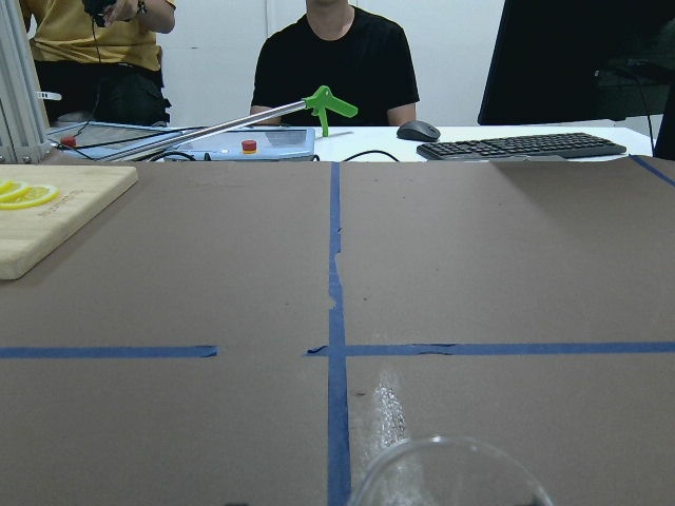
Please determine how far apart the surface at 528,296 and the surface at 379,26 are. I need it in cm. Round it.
125cm

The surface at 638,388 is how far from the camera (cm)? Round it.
27cm

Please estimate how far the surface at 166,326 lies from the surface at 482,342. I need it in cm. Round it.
20cm

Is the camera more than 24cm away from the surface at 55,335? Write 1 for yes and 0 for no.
1

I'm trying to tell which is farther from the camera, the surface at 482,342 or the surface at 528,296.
The surface at 528,296

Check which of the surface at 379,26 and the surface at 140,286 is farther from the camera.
The surface at 379,26

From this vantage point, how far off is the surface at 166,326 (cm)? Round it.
32cm

